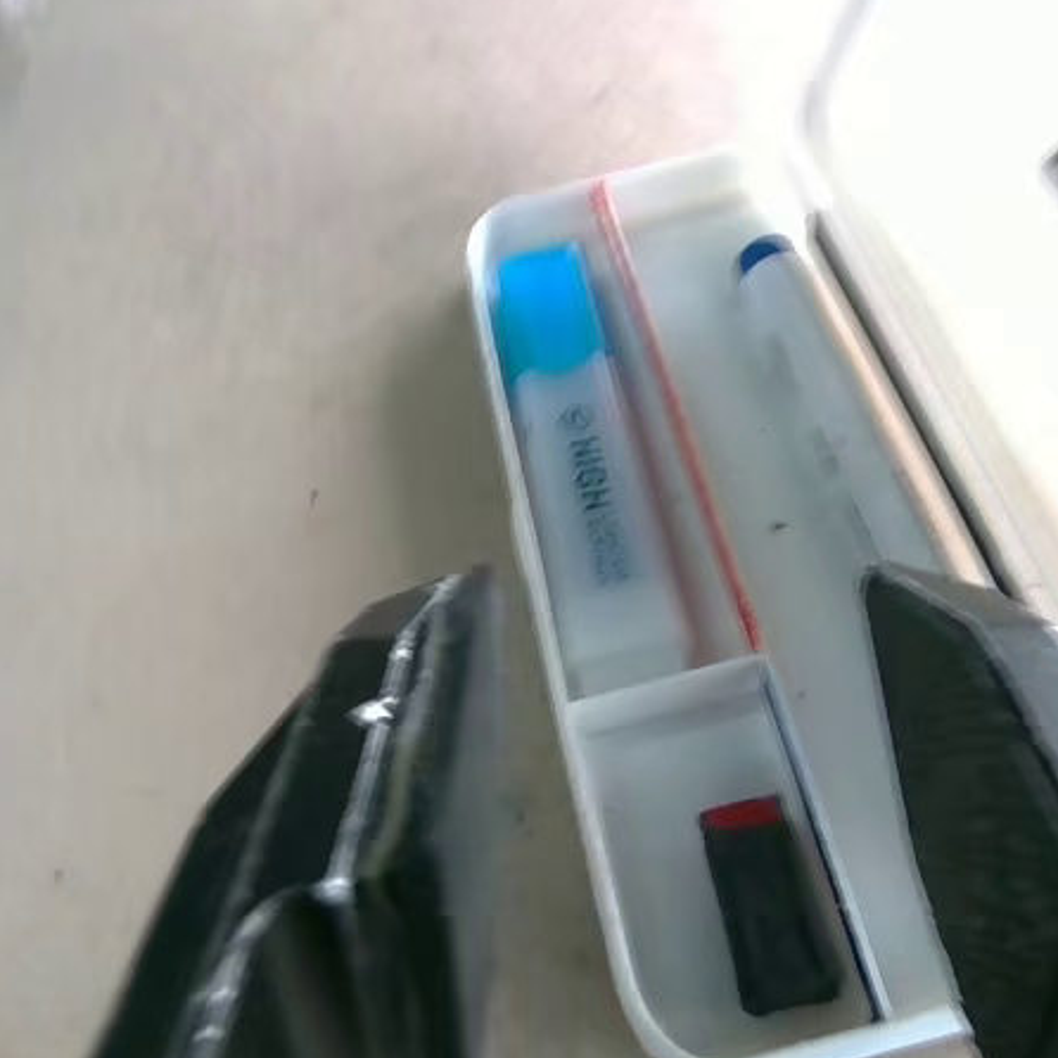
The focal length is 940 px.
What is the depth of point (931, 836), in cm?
8.7
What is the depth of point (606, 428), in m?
0.199
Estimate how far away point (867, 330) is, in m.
0.206
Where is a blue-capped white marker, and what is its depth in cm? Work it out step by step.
Pixel: (620, 617)
Edges: (529, 482), (634, 453)
Size in pixels = √((634 - 529)² + (482 - 453)²) = 109 px
Physical size ≈ 2.3 cm
Distance from the camera = focal length · physical size / size in pixels = 940 · 2.3 / 109 = 19.8 cm
